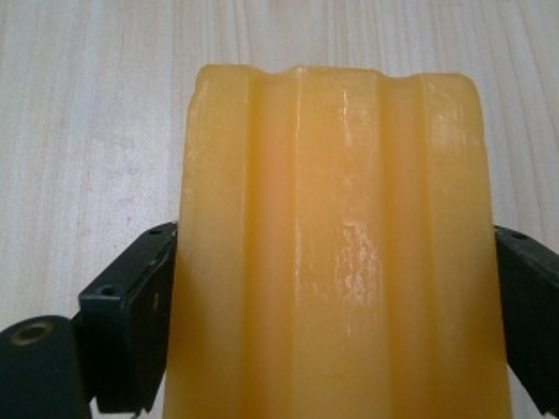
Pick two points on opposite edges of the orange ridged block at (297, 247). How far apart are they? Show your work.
True size ≈ 6.4 cm
Endpoints: (180, 247), (493, 247)
Size in the image = 493 - 180 = 313 px
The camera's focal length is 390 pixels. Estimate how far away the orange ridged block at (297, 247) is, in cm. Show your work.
Distance from the camera = focal length * true size / size in the image = 390 * 6.4 / 313 = 8.0 cm
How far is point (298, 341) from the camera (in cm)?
7.3
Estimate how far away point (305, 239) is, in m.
0.08
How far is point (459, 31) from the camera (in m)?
0.20
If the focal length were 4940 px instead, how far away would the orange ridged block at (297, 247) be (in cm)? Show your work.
Distance from the camera = focal length * true size / size in the image = 4940 * 6.4 / 313 = 101.0 cm
